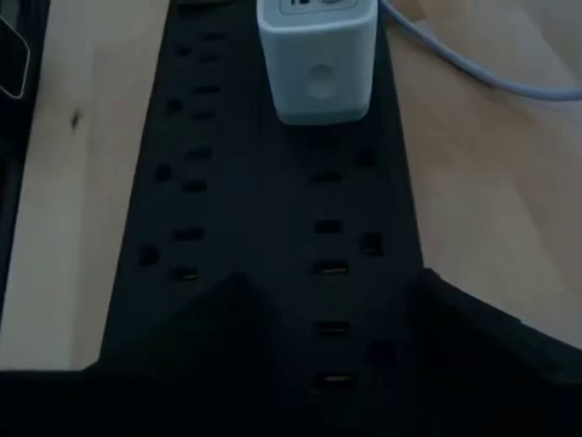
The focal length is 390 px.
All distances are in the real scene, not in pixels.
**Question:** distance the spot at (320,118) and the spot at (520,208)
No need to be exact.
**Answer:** Just about 7 cm.

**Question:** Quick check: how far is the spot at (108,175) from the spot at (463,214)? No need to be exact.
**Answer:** approx 12 cm

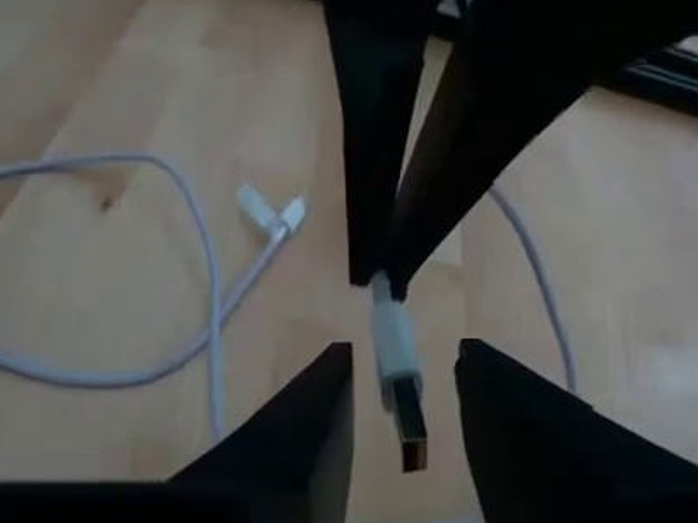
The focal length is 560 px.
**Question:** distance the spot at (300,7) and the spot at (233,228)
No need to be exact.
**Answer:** Just about 23 cm.

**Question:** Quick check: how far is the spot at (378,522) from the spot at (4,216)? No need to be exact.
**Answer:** approx 20 cm

